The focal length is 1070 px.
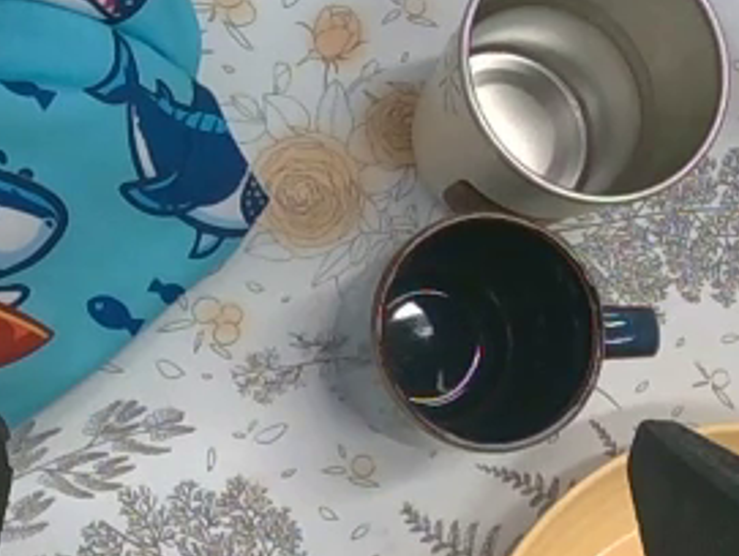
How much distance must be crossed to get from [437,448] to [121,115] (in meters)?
0.149

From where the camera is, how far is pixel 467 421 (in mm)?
325

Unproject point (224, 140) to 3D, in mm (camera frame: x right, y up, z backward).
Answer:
(-44, 42, -325)

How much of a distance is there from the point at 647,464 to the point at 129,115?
0.201 m

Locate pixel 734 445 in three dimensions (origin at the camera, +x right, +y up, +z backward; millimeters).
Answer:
(120, -55, -353)

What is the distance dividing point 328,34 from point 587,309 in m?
0.140

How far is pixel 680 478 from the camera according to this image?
13.2 centimetres

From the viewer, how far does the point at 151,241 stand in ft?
1.046

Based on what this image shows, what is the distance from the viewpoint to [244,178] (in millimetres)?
329

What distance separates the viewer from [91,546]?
330mm

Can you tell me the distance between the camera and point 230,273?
0.350 meters

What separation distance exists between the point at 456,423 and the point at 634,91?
0.120 m

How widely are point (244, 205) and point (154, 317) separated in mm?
44

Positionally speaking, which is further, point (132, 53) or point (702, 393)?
point (702, 393)

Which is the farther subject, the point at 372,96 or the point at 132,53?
the point at 372,96

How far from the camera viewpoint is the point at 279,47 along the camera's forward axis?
363 mm

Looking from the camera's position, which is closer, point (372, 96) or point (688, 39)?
point (688, 39)

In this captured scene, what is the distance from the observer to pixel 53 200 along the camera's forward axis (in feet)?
0.984

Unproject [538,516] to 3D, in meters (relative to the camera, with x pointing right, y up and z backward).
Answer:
(0.057, -0.080, -0.360)

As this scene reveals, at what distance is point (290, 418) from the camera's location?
348mm

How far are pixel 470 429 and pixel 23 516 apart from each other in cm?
14.2
